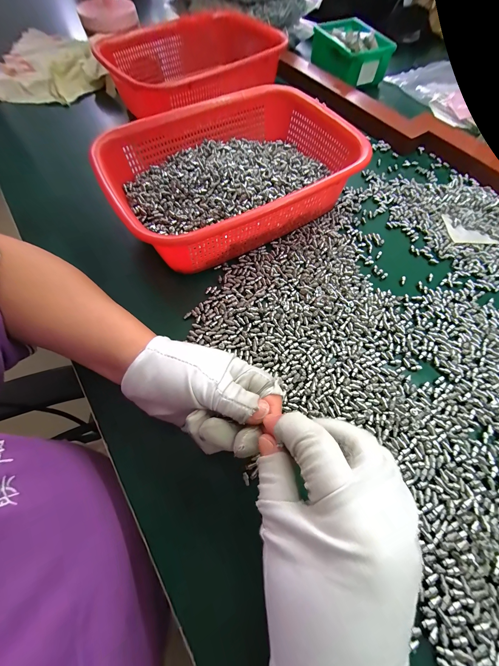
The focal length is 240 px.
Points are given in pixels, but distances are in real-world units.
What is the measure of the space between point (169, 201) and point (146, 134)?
0.312ft

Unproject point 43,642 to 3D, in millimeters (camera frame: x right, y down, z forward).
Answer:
(-116, 174, 135)

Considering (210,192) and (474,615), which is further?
(210,192)

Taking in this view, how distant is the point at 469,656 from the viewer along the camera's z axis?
0.15 m

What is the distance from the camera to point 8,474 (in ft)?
0.52

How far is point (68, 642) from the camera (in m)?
0.14

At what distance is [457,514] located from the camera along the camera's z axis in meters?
0.18

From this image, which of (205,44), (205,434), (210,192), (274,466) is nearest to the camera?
(274,466)

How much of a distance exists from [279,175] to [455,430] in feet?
1.10

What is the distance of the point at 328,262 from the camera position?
0.29 meters

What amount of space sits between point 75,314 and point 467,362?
1.194ft

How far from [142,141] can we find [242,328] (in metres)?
0.27

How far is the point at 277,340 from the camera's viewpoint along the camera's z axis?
0.25 m

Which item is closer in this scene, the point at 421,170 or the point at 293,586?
the point at 293,586

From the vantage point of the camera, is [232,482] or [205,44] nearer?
[232,482]

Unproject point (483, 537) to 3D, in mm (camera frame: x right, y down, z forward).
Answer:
(173, 151, 178)

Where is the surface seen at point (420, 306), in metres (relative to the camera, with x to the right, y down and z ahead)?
(0.188, -0.029, 0.265)

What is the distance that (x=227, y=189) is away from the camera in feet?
0.94

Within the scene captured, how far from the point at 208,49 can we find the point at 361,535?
0.80m

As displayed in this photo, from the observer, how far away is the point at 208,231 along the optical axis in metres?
0.21

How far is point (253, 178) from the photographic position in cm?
30.4

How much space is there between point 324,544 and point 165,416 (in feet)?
0.42

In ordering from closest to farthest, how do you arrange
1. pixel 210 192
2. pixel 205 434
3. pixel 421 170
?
pixel 205 434 < pixel 210 192 < pixel 421 170
